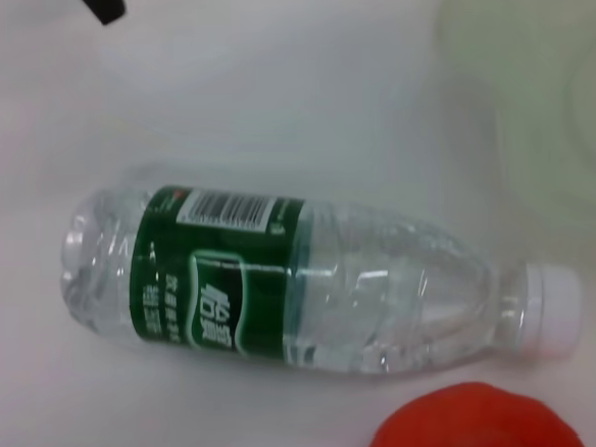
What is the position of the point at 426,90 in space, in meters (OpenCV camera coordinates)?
(0.060, -0.062, 0.290)

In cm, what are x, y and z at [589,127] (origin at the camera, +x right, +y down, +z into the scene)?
(12.8, -4.2, 27.3)

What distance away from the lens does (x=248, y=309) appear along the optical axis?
206 millimetres

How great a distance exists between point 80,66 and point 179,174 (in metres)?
0.086

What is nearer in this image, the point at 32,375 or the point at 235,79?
the point at 32,375

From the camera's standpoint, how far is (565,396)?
23.0 centimetres

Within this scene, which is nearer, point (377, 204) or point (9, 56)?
point (377, 204)

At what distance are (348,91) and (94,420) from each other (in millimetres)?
182

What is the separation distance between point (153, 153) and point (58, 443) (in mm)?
130

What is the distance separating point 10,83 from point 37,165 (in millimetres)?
55

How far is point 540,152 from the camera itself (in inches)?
10.69

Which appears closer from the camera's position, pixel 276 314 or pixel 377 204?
pixel 276 314

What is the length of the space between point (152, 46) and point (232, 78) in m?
0.049

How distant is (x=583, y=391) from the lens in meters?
0.230

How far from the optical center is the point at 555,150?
0.271 m

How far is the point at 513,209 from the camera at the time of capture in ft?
0.859

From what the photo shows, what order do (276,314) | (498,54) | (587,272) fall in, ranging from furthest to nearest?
(498,54) → (587,272) → (276,314)

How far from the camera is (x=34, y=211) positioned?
11.19 inches

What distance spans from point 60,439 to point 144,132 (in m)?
0.140

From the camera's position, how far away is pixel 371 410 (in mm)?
234

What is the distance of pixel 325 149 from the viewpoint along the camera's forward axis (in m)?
0.283

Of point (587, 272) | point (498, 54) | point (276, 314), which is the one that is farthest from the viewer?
point (498, 54)

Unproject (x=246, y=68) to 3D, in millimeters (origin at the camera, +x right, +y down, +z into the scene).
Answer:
(-25, -76, 306)
